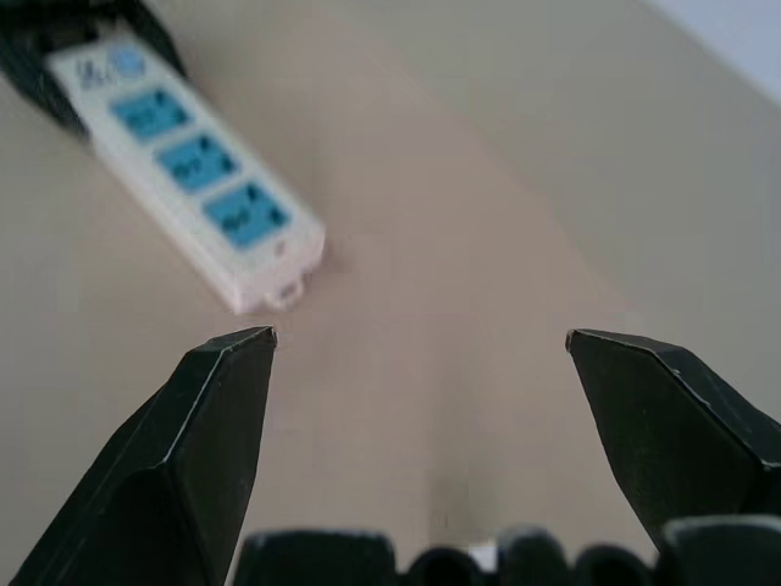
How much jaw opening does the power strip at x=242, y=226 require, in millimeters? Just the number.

59

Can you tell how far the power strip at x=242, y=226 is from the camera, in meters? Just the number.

0.233

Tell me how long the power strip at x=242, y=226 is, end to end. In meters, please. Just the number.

0.185

